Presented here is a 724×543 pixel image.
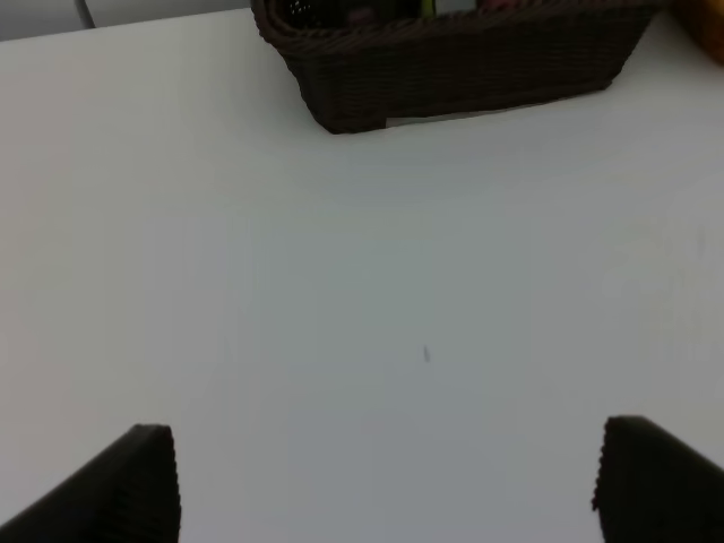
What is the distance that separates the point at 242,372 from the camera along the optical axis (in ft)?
1.31

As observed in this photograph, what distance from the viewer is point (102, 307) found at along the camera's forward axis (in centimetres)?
42.9

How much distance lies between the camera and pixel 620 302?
420 millimetres

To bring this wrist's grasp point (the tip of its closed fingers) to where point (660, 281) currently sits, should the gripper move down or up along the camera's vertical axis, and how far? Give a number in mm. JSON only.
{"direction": "up", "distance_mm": 27}

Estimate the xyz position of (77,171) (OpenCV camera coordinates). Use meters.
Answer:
(-0.209, -0.075, 0.499)

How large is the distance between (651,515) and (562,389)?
293mm

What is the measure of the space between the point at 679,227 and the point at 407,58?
8.27 inches

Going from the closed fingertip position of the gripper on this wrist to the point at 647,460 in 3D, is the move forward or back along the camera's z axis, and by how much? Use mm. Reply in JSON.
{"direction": "back", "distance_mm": 21}

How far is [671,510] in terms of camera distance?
9.7 centimetres

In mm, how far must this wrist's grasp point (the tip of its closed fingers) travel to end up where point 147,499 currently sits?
41

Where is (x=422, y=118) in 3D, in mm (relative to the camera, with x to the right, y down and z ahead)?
(41, -119, 521)

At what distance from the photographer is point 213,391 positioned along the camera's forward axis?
393 millimetres

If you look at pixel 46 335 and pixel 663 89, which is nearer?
pixel 46 335

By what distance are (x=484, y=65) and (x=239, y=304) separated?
23.4 centimetres

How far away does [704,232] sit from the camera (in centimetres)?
44.9

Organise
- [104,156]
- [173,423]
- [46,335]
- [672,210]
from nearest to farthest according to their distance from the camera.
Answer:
[173,423] → [46,335] → [672,210] → [104,156]

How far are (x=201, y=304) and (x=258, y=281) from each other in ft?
0.12

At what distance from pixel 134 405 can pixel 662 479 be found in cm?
34.2

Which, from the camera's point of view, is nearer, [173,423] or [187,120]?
[173,423]

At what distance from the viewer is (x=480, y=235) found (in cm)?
45.4

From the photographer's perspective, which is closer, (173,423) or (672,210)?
(173,423)

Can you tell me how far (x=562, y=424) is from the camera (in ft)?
1.23

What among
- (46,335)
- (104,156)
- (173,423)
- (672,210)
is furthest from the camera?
(104,156)

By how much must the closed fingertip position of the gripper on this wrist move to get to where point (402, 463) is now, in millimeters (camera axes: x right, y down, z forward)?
(15, 70, 242)

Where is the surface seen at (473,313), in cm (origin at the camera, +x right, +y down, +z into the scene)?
(6.4, 2.3, 41.9)

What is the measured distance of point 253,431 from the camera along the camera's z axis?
1.242ft

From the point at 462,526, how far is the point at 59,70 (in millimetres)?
473
